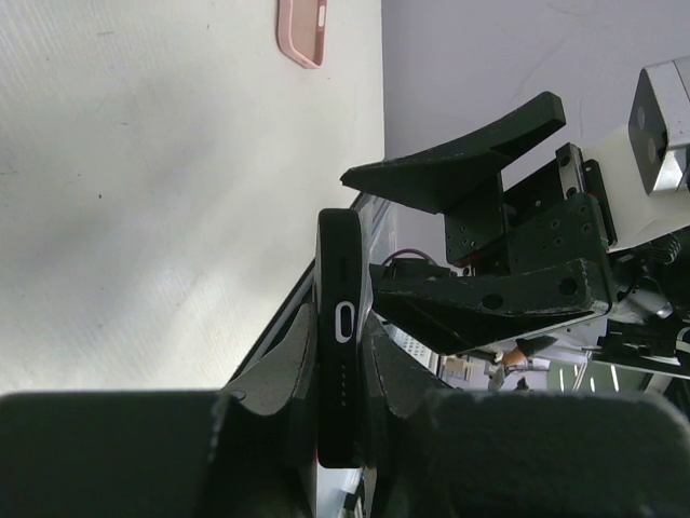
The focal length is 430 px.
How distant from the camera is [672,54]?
574mm

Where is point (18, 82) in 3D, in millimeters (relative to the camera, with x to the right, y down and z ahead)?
(-136, -74, 178)

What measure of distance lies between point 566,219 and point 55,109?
0.246m

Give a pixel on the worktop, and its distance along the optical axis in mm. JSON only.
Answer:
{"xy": [131, 216], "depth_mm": 242}

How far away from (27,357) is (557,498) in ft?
0.771

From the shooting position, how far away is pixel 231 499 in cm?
4.2

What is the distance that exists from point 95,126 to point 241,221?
14.8 centimetres

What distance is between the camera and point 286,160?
0.411 m

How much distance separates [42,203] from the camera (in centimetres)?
19.3

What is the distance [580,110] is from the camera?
64.7 cm

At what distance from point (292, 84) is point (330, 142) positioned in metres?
0.117

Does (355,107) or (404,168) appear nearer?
(404,168)

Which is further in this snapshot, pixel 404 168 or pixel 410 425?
pixel 404 168

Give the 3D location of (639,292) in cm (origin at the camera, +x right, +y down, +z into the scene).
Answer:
(18.1, 2.1, 25.5)

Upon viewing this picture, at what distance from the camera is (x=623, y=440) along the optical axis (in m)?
0.031

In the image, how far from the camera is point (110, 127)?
0.727ft

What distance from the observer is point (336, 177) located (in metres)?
0.546

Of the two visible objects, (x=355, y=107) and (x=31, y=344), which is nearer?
(x=31, y=344)
